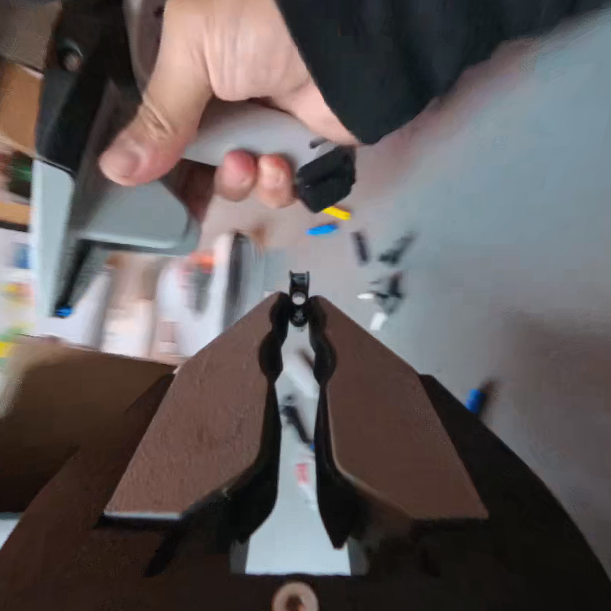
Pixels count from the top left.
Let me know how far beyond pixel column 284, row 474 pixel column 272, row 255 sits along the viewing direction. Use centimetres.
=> 8.4
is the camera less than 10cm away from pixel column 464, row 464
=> yep
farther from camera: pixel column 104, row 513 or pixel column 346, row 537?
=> pixel column 346, row 537
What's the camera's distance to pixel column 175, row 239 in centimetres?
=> 17.2
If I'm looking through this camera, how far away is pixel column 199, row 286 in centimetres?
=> 32.9
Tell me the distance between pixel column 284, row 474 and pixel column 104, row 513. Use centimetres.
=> 17.2
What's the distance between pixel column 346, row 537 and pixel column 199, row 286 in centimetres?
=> 22.7
